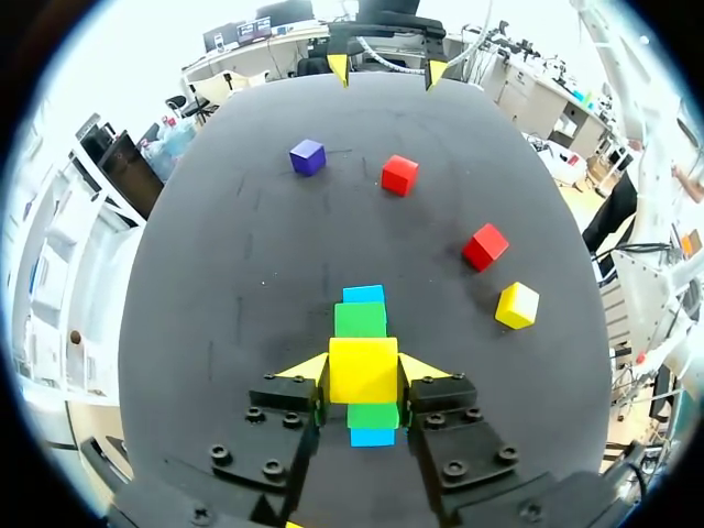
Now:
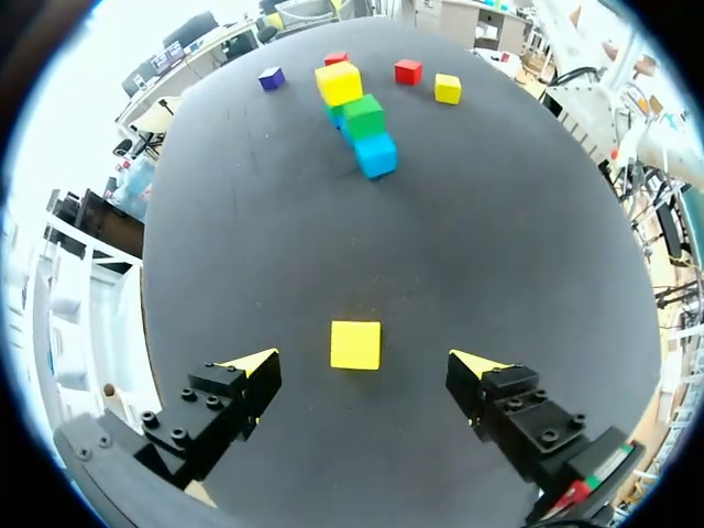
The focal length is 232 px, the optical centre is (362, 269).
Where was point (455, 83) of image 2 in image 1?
[531, 310]
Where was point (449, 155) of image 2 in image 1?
hidden
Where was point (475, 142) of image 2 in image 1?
[499, 404]
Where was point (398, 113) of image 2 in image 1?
[437, 334]
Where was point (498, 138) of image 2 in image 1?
[529, 394]
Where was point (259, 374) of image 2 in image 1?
on the gripper
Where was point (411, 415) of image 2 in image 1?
out of view
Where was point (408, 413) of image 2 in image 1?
out of view
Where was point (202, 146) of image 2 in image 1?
[198, 226]
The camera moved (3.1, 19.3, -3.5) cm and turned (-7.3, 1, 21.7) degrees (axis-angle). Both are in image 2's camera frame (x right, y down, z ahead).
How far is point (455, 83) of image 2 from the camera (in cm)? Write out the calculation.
Same point in image 1: (531, 310)
Lens distortion: too large to triangulate
Depth by eye ≈ 20.4 cm
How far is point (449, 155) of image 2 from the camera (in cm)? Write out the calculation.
Same point in image 1: hidden, so can't triangulate
Depth by eye ≈ 20.8 cm
